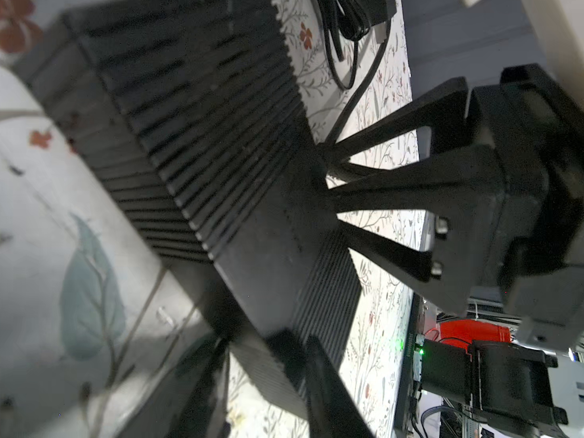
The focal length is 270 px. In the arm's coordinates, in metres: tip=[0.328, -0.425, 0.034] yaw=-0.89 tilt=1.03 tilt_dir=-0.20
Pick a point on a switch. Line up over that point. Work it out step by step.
Switch: at (216, 127)
Spot straight below the gripper: (264, 354)
Offset right in the picture ≈ -0.036 m
Offset up in the picture ≈ 0.064 m
Picture right, in the arm's axes = (cos(yaw), sin(yaw)) = (cos(-0.89), sin(-0.89)) = (0.629, -0.777)
Picture up, in the arm's axes = (-sin(yaw), cos(yaw)) = (0.777, 0.629)
Move = offset right * picture right + offset up * picture up = -0.036 * (0.629, -0.777) + 0.064 * (0.777, 0.629) = (0.027, 0.068) m
Goal = tip + move = (0.328, -0.425) + (0.027, 0.068) = (0.355, -0.357) m
Length of the move = sqrt(0.027^2 + 0.068^2) = 0.073 m
Already lined up (within 0.02 m)? 0.073 >= 0.02, so no
